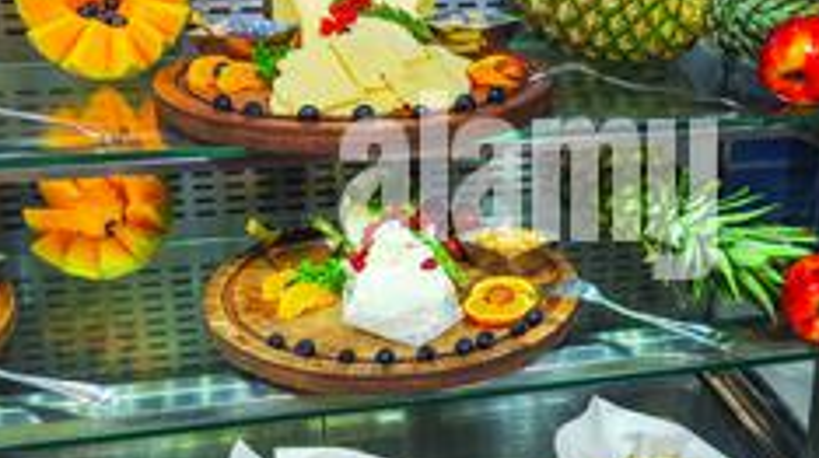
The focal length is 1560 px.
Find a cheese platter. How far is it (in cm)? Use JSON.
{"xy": [386, 309], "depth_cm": 129.5}
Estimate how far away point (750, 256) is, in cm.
146.5
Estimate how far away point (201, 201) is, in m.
1.56
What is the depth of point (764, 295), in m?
1.44
